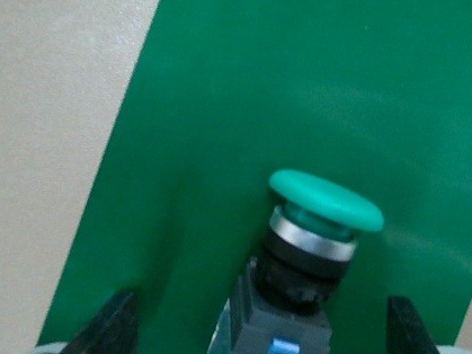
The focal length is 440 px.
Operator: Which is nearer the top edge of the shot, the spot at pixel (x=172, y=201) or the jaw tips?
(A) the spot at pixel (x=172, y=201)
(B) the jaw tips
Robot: (A) the spot at pixel (x=172, y=201)
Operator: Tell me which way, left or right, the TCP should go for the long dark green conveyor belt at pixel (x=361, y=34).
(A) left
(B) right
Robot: (B) right
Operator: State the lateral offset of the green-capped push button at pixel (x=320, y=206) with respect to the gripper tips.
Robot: 1.8 centimeters right.
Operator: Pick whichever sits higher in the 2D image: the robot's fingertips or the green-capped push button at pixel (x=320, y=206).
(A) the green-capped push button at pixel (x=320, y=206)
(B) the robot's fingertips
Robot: (A) the green-capped push button at pixel (x=320, y=206)
